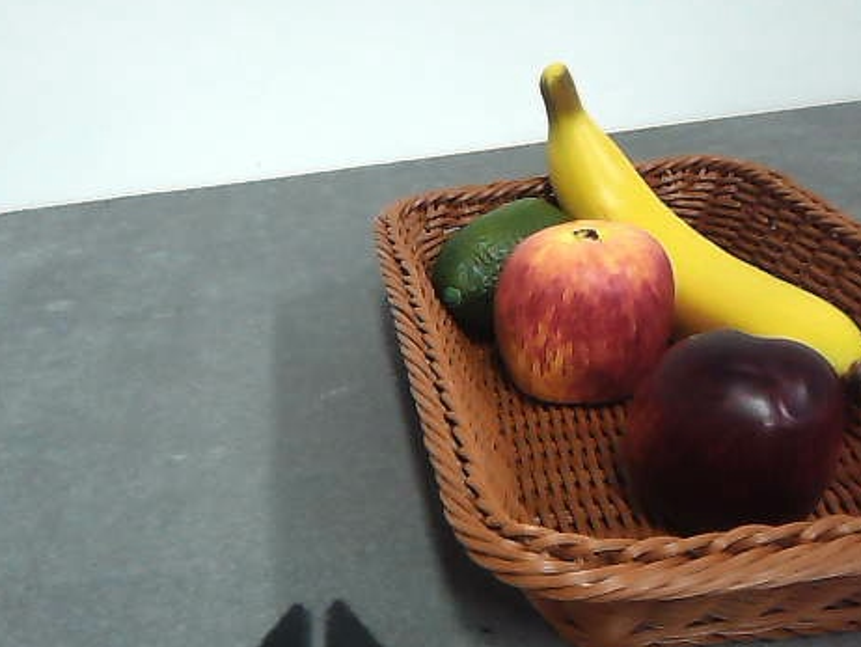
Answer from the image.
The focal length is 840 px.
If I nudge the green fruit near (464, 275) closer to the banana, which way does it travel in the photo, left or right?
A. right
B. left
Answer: A
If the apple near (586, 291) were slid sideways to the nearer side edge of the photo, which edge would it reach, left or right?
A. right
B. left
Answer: A
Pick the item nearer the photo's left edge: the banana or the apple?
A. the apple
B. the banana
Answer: A
